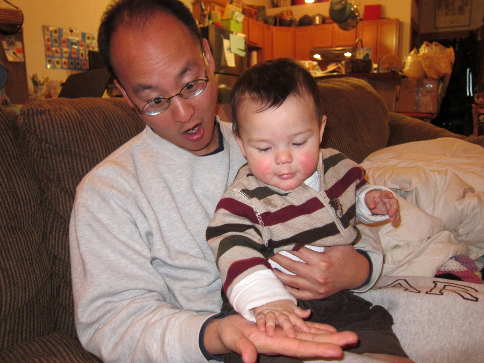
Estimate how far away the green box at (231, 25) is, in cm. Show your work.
Endpoints: (220, 20), (242, 28)
Real span ≈ 35.6 cm
Span in pixels = √((242 − 220)² + (28 − 20)²) = 23 px
Focal length ≈ 360 px
Distance from the camera = focal length × real span ÷ span in pixels = 360 × 35.6 ÷ 23 = 557.2 cm
